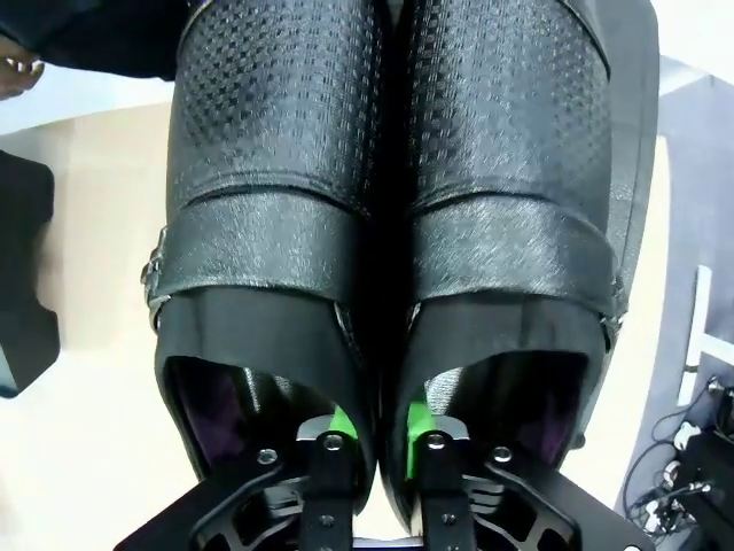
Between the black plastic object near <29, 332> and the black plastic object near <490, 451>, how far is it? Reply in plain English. The distance is about 34.0 cm.
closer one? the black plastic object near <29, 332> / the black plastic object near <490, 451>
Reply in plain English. I'd say the black plastic object near <490, 451>.
